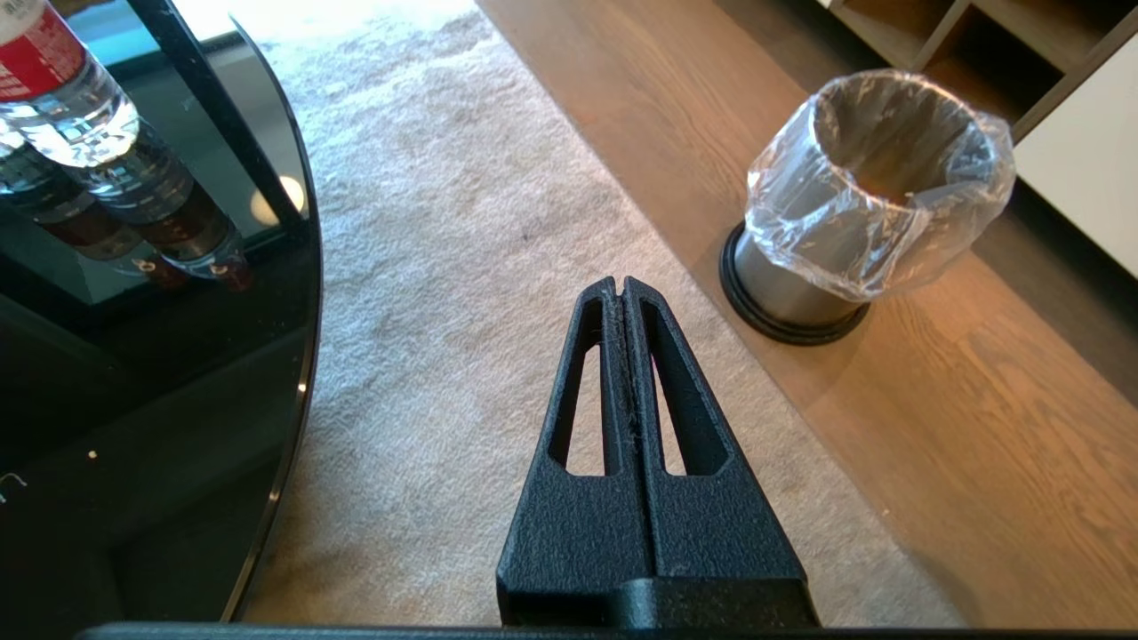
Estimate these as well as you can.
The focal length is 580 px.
1. In this gripper camera view, is the trash bin at x=883, y=172 too wide to fit between fingers that open to 4.9 inches?
yes
2. left or right: which way must the trash bin at x=883, y=172 shift to be centred horizontally in the frame?
left
